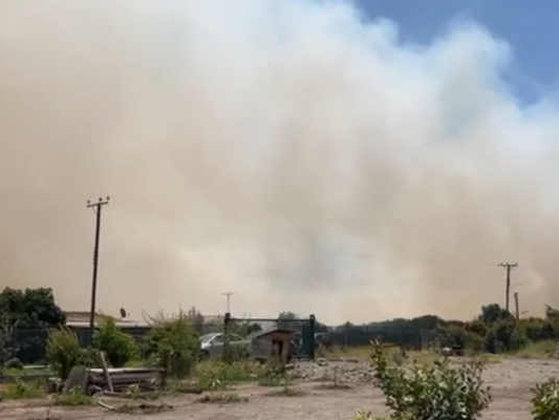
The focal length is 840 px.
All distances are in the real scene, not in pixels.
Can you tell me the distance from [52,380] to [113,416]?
20.5ft

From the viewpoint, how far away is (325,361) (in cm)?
3223

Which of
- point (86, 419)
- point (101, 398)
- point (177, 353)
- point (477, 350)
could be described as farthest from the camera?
point (477, 350)

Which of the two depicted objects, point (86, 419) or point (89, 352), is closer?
point (86, 419)

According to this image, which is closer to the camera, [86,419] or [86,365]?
[86,419]

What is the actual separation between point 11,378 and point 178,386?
5051 millimetres

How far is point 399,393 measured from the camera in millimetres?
5895

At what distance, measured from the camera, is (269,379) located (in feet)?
76.8

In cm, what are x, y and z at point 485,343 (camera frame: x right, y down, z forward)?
(1194, 777, 4882)

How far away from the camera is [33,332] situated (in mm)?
30153

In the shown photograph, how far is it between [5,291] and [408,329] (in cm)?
2667

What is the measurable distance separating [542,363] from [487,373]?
24.4 feet

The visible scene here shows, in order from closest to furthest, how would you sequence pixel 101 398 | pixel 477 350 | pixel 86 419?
pixel 86 419 → pixel 101 398 → pixel 477 350

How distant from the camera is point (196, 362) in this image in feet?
76.8

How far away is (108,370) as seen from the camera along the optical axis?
19228 millimetres

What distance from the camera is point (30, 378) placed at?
22.2 meters

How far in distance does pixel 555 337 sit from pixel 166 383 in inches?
1430

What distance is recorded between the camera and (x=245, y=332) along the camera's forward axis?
30.1 m

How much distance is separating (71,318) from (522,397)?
5675 cm

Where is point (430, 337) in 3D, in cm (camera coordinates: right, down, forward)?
(907, 766, 5046)

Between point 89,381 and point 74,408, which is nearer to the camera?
point 74,408

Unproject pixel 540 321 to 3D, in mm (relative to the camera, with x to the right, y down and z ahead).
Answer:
(16669, 7134, 53657)

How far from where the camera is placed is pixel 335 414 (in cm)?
1424
